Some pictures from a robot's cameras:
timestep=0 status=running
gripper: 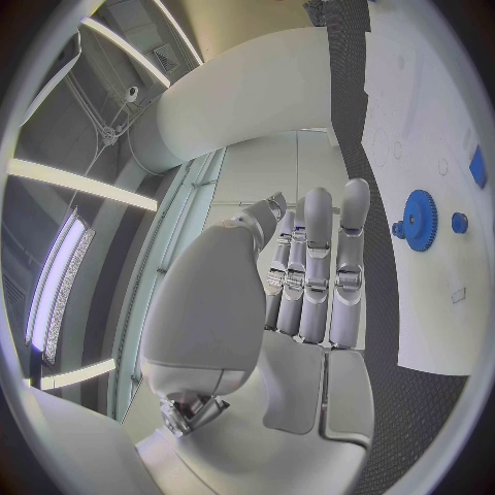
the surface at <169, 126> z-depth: 96 cm
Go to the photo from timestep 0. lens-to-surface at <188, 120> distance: 92 cm
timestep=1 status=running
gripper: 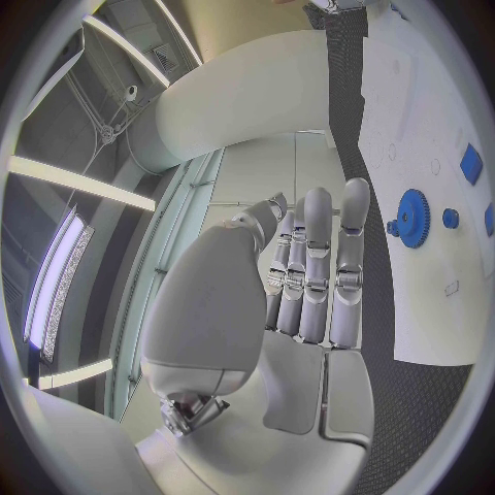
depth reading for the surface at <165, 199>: 151 cm
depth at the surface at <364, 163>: 22 cm
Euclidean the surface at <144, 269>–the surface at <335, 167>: 200 cm
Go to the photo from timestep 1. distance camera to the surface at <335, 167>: 105 cm
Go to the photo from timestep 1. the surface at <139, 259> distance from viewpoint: 112 cm
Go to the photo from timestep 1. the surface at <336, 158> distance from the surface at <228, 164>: 112 cm
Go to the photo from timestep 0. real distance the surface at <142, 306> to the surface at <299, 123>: 187 cm
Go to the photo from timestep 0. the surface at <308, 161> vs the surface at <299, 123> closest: The surface at <299, 123>
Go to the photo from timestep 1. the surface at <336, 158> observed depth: 107 cm
